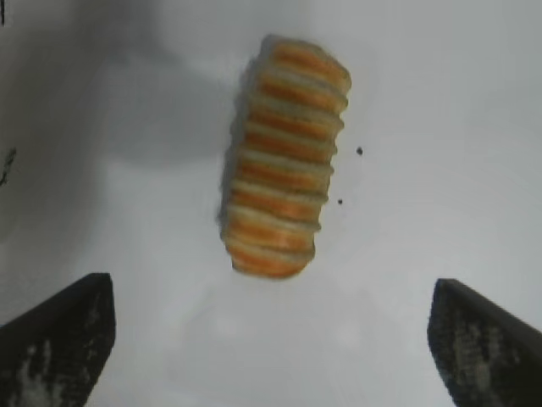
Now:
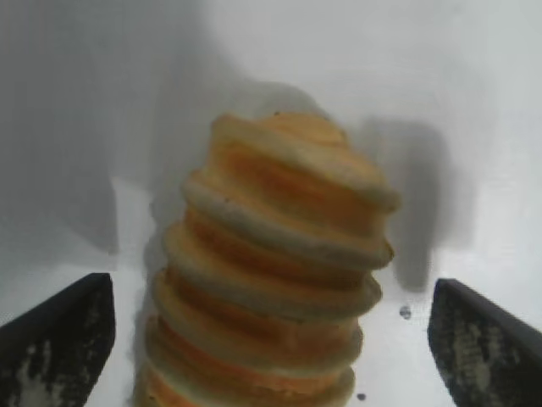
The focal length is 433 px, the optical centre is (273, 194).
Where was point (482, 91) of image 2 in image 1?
[368, 60]
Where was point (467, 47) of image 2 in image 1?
[358, 37]
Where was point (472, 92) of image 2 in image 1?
[363, 61]
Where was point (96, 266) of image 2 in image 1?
[160, 175]
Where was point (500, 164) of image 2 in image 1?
[383, 100]
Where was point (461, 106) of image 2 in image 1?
[358, 69]
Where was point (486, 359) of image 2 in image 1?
on the gripper
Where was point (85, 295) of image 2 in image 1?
on the gripper
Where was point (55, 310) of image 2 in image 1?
on the gripper
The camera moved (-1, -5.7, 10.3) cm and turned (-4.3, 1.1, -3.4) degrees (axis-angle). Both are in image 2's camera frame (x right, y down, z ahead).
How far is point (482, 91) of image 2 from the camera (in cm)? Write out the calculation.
Same point in image 1: (368, 60)
Lens distortion: small
With the camera's turn undone = (368, 60) rotated by (4.3, -1.1, 3.4) degrees = (371, 30)
Parallax in x = 371 - 482 = -111 px
Pixels from centre = 371 - 273 = 98 px
Depth = (focal length * move right - pixels from centre * move ahead) / parallax = (433 * (-1) - 98 * 10.3) / (-111) = (-433 - 1009.4) / (-111) = -1442.4 / (-111) = 13.0 cm
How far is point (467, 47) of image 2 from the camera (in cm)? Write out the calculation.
Same point in image 1: (358, 37)
Lens distortion: small
With the camera's turn undone = (358, 37) rotated by (4.3, -1.1, 3.4) degrees = (362, 5)
Parallax in x = 362 - 467 = -105 px
Pixels from centre = 362 - 273 = 89 px
Depth = (focal length * move right - pixels from centre * move ahead) / parallax = (433 * (-1) - 89 * 10.3) / (-105) = (-433 - 916.7) / (-105) = -1349.7 / (-105) = 12.9 cm
